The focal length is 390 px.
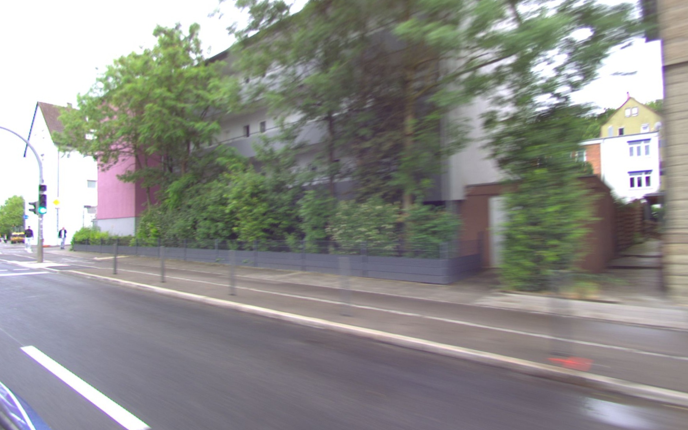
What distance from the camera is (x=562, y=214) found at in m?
8.26

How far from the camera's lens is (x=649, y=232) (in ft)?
64.3

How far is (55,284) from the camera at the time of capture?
34.9 ft

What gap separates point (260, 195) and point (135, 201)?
12533 mm

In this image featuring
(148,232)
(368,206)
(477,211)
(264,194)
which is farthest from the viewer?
(148,232)

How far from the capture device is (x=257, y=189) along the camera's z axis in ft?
47.8

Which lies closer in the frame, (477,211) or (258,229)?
(477,211)

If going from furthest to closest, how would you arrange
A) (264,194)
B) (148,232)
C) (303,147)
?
(148,232) → (303,147) → (264,194)

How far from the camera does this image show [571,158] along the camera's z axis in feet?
27.4

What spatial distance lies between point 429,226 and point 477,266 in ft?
7.35

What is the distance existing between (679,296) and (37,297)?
12.9 meters

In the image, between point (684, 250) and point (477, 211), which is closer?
point (684, 250)

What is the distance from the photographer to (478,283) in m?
10.1

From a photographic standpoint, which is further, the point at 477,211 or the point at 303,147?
the point at 303,147

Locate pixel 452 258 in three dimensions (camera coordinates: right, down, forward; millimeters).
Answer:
(2743, 1074, 10034)

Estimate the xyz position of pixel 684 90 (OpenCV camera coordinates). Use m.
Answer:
(6.42, -2.28, 7.61)

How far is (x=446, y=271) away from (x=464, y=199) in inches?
140

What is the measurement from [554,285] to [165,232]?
17.3 meters

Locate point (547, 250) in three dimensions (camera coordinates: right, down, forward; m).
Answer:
(4.30, 0.74, 8.45)

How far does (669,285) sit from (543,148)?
4161mm

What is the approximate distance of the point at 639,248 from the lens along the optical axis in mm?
15917

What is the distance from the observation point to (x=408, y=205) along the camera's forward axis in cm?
1008

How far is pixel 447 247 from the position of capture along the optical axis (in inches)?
409
